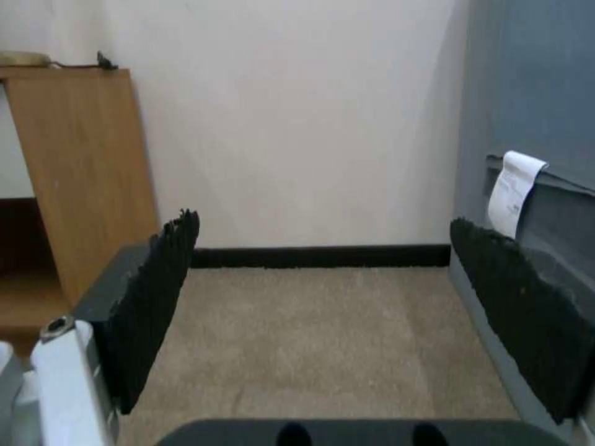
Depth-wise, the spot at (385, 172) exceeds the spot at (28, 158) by 0.266 metres.
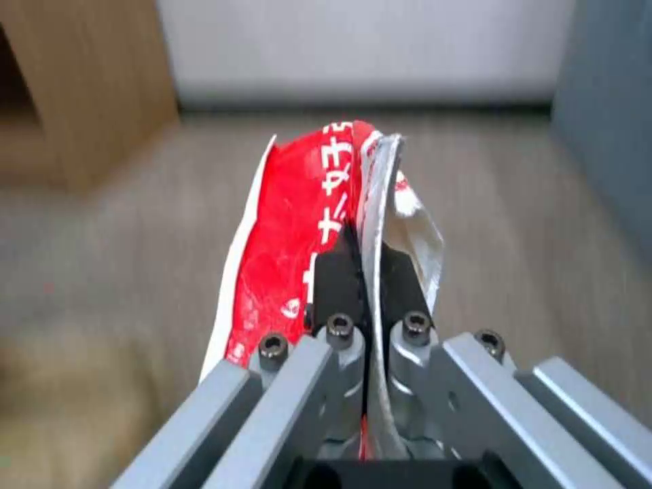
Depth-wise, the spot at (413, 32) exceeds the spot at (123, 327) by 0.280 metres.
